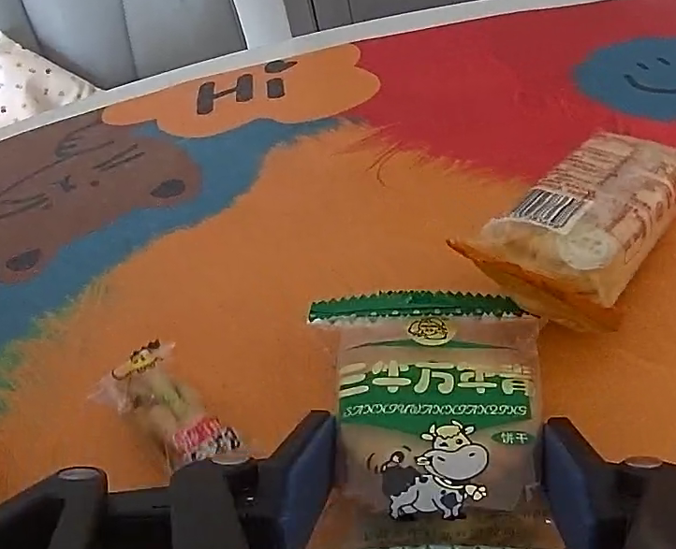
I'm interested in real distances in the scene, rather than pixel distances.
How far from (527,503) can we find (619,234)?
8.6 centimetres

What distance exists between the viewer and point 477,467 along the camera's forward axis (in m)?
0.124

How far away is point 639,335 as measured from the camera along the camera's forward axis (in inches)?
7.20

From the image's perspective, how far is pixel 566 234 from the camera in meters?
0.174

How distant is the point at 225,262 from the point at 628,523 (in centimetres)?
18.8

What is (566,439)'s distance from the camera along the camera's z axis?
113 mm

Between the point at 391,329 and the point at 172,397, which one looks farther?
the point at 172,397

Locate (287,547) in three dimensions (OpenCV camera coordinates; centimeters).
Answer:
(-0.8, 3.8, 9.4)

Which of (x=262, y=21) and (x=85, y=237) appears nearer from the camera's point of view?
(x=85, y=237)

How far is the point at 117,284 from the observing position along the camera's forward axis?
0.255 m

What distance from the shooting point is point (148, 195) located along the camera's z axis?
30.1 cm

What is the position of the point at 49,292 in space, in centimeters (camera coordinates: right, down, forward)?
(-11.6, 0.7, 26.2)

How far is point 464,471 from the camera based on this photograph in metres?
0.123

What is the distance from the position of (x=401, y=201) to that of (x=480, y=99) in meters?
0.080

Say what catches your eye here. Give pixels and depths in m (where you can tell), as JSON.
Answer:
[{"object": "orange cracker pack", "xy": [590, 226], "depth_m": 0.176}, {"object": "small clear-wrapped snack", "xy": [172, 409]}, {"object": "green biscuit packet", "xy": [438, 437], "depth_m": 0.129}]

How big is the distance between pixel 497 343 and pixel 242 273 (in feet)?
0.400

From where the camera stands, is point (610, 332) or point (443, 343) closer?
point (443, 343)

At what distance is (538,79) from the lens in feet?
1.009
